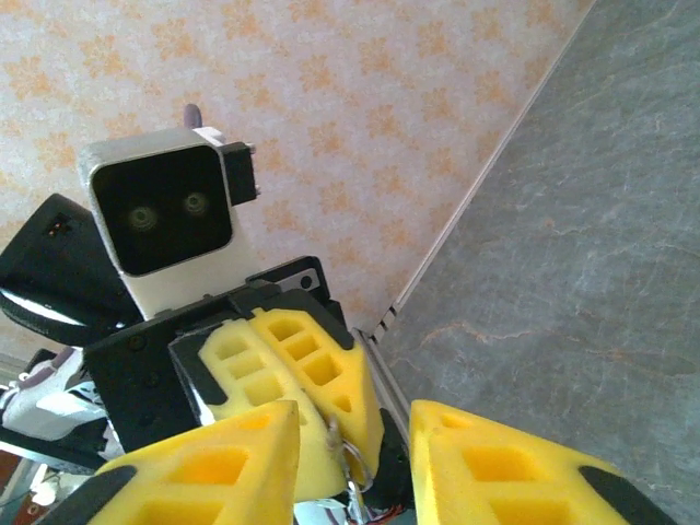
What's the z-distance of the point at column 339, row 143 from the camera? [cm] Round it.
67cm, roughly.
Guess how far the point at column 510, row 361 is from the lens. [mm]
It's roughly 438mm from the lens.
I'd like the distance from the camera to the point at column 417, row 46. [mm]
Roughly 652mm from the viewpoint.
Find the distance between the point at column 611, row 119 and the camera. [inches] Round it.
Approximately 19in.
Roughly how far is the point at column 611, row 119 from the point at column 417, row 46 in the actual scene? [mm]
Around 313mm.
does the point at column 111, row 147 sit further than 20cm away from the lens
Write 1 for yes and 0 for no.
0
